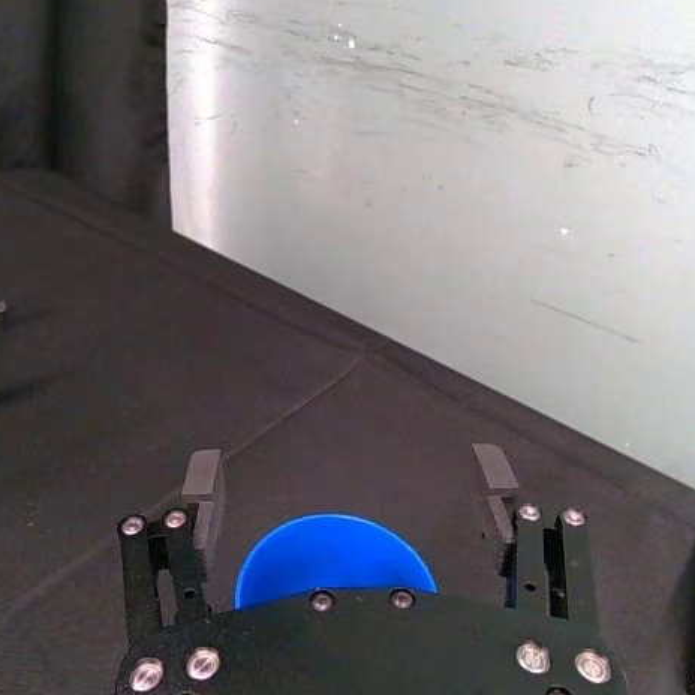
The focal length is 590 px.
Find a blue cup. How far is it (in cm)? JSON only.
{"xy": [333, 565], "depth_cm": 21.9}
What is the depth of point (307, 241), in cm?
89.2
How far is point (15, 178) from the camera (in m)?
0.743
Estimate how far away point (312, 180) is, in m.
0.840
